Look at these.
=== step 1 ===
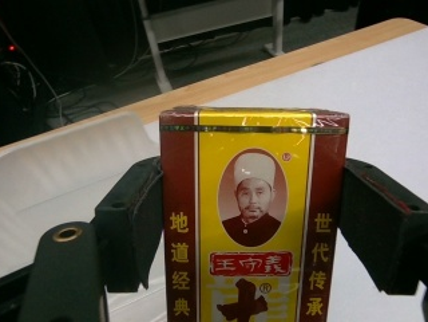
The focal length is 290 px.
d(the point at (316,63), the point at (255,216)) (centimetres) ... 43.8
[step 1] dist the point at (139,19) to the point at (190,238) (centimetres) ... 163.0
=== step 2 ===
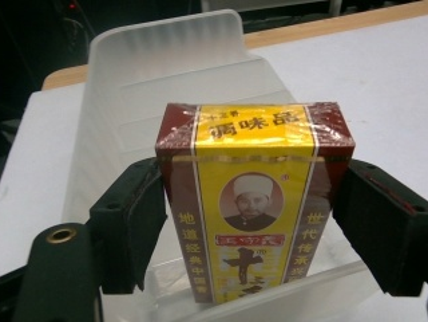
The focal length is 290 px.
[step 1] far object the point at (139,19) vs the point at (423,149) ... point at (139,19)
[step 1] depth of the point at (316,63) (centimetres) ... 46.3
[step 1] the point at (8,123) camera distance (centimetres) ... 122.0
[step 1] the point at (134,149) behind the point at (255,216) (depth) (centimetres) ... 18.0
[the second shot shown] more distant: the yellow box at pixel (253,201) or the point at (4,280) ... yellow box at pixel (253,201)
